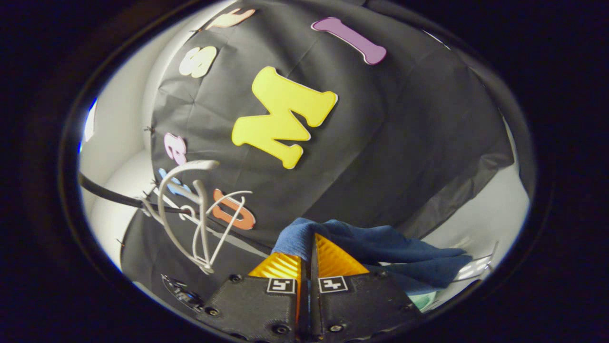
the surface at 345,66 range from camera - 36.3 cm
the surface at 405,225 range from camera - 77.8 cm
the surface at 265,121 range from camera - 49.1 cm
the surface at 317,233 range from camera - 14.4 cm
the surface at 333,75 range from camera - 38.7 cm
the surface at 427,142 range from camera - 49.2 cm
